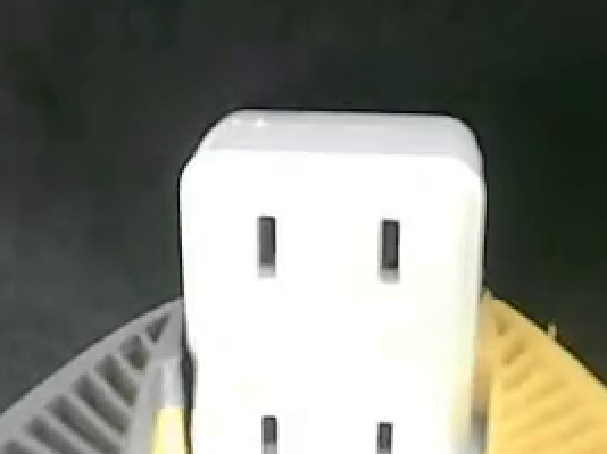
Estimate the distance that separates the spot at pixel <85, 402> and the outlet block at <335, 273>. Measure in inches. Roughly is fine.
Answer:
About 1 inch.
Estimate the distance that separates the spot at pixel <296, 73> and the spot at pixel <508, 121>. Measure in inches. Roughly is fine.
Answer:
About 1 inch.
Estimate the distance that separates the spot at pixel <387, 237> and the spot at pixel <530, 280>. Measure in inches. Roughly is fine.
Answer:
About 1 inch.
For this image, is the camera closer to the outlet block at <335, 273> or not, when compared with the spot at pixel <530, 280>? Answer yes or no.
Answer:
yes
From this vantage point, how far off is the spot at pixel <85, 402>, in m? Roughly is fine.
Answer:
I'd estimate 0.11 meters.
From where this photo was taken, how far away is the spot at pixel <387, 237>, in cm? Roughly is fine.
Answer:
It's 11 centimeters away.
